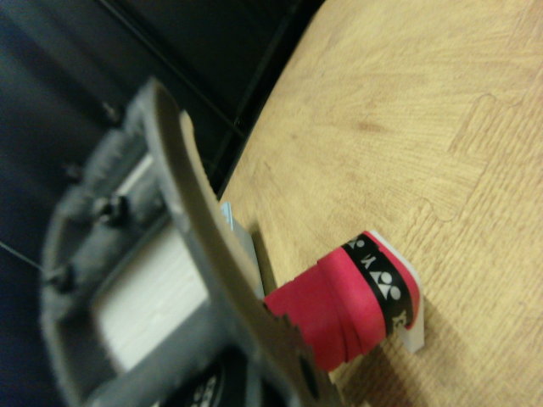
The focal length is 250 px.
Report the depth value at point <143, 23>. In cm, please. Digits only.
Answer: 49
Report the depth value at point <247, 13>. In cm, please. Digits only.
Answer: 51
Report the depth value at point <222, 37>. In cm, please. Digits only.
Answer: 52
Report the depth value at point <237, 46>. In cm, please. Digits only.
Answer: 53
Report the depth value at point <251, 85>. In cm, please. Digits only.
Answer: 55
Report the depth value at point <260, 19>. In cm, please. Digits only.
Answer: 51
